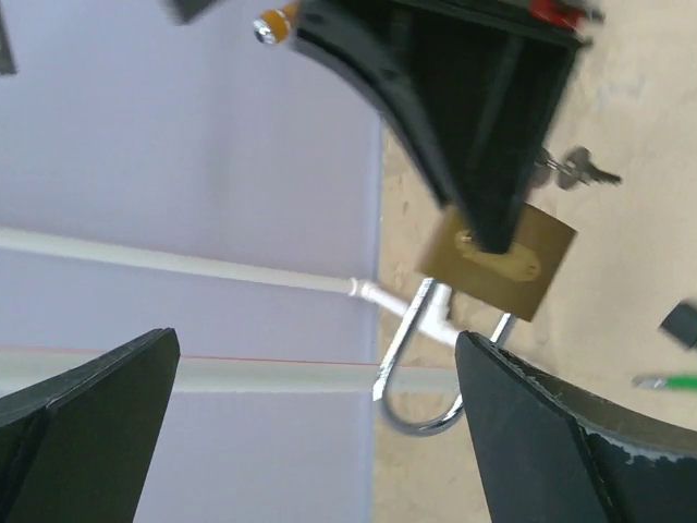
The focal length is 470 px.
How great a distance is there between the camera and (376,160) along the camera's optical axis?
0.923m

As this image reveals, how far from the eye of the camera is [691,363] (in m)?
0.430

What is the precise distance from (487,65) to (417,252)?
0.609 metres

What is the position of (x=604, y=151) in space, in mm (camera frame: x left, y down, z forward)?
(-286, -122, 524)

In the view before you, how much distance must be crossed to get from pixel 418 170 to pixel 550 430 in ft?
0.443

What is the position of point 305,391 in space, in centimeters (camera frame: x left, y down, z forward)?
(3.4, 10.3, 36.8)

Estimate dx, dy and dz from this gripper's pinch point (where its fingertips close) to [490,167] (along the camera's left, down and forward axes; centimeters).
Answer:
(-6.5, -6.1, 3.0)

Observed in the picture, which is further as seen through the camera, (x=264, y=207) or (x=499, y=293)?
(x=264, y=207)

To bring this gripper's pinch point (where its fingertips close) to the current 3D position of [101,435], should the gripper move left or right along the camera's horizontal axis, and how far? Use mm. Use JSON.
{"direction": "left", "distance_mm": 42}

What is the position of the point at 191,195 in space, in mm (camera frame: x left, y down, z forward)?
(242, -101, 714)

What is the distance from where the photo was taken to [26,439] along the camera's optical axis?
74 millimetres

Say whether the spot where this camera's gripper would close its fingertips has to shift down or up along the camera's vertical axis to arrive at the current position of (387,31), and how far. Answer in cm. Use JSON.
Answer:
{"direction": "up", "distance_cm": 10.2}

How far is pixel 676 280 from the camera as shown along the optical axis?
45.0 cm

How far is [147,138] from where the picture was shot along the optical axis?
2.253 ft

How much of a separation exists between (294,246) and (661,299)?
53.0cm

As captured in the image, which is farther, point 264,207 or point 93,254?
point 264,207

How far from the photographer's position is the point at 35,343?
586 millimetres

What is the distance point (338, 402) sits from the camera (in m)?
0.819

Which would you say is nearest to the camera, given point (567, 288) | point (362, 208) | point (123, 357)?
point (123, 357)

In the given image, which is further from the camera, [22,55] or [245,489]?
[245,489]

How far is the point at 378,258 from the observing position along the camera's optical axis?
867 mm

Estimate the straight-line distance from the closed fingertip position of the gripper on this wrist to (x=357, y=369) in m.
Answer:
0.257

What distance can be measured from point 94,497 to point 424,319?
615 mm

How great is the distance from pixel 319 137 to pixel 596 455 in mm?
832

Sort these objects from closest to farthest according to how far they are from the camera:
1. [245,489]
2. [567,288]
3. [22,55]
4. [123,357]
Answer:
1. [123,357]
2. [567,288]
3. [22,55]
4. [245,489]

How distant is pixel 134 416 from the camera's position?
11.5 centimetres

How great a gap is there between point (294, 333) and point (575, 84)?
0.542m
